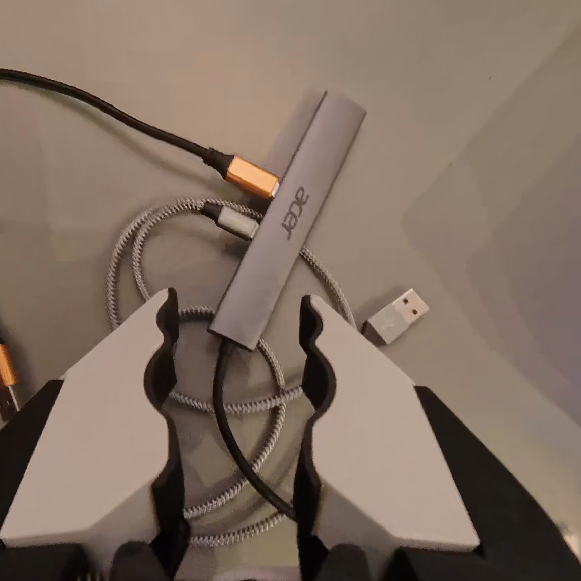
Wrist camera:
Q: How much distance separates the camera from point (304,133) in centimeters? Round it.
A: 19 centimeters.
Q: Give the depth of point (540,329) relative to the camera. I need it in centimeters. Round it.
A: 20 centimeters.
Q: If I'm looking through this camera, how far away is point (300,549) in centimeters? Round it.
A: 16 centimeters.
